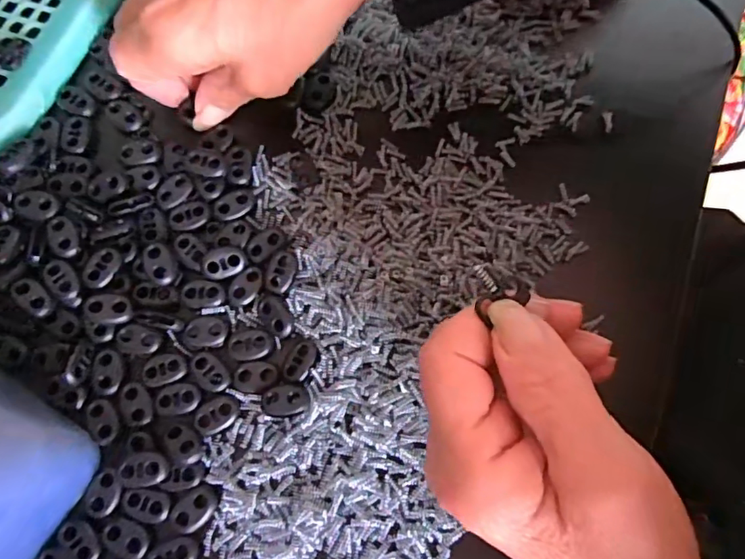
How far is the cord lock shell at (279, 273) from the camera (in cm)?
25.4
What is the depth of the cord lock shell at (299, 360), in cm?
24.5
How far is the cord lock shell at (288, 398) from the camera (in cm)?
23.9
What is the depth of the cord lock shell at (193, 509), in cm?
22.9
